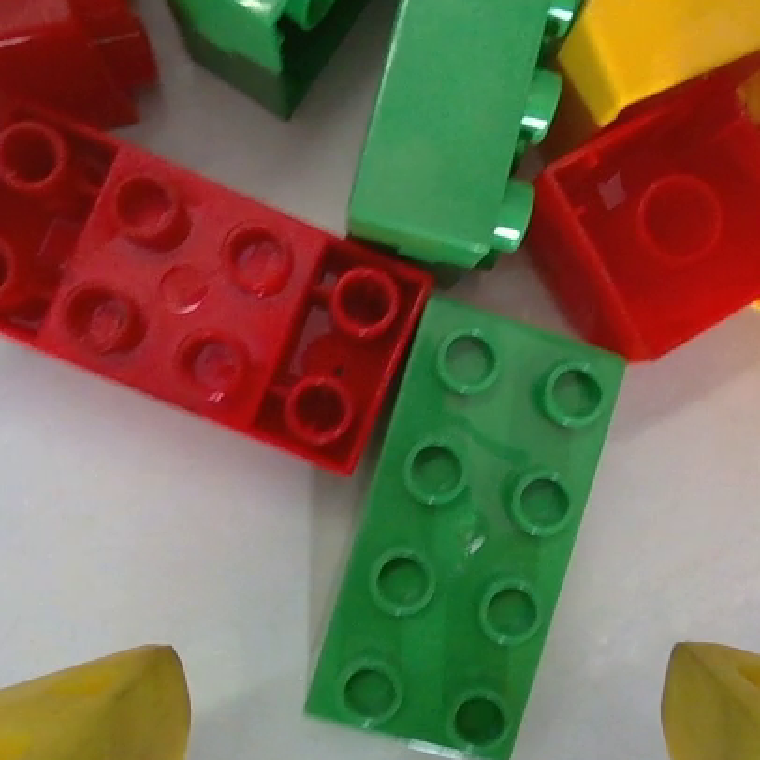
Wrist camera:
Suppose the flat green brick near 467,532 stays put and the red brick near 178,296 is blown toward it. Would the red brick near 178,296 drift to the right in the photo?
yes
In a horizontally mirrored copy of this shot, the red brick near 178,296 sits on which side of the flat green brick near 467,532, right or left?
right
